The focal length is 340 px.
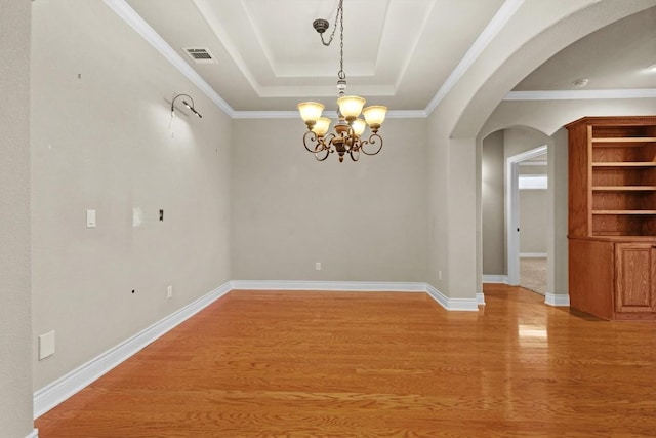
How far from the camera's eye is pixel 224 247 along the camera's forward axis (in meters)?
5.11

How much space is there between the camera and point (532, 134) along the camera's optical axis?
5.39 m

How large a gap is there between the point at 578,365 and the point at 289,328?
8.36 feet

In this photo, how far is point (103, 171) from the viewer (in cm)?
248

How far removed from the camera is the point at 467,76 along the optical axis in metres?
3.57

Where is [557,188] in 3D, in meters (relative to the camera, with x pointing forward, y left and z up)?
(4.64, -3.17, 0.43)

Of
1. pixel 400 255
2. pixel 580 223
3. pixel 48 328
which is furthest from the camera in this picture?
pixel 400 255

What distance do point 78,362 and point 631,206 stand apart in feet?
20.1

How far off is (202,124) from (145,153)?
138cm

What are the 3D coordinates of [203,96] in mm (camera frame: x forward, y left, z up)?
(4273, 1587, 1555)

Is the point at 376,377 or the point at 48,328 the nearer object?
the point at 48,328

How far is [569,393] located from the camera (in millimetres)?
2232

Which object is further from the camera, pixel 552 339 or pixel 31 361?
pixel 552 339

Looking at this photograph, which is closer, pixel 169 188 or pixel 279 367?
pixel 279 367

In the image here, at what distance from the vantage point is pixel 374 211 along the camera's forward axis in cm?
533

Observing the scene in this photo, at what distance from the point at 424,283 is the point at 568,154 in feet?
8.78

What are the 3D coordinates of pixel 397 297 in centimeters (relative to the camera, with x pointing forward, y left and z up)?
(493, -102, -116)

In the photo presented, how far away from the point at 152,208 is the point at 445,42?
320cm

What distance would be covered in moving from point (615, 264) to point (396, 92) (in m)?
3.29

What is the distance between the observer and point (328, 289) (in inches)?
211

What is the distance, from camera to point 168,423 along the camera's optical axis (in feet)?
6.27

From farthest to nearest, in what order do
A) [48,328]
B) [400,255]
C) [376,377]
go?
[400,255], [376,377], [48,328]

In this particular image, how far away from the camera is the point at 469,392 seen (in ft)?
7.35
